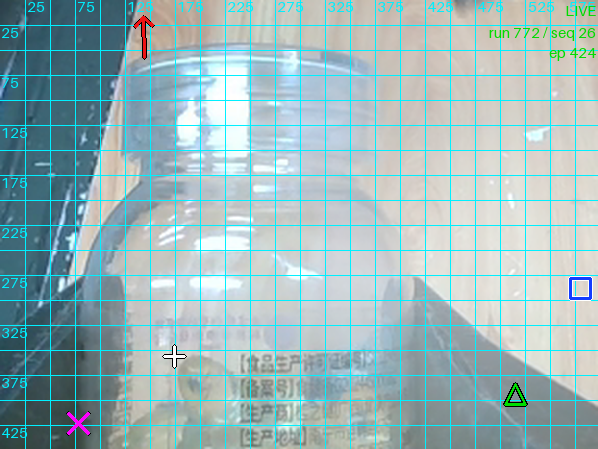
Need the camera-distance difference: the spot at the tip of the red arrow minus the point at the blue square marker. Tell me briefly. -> Estimated 9.0 centimetres.
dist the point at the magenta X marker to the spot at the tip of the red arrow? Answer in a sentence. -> It comes to 37.5 centimetres.
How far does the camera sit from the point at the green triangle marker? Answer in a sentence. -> I'd say 9.1 centimetres.
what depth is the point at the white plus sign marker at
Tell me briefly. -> About 10.0 centimetres from the camera.
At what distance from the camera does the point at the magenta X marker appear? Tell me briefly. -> Maybe 11.7 centimetres.
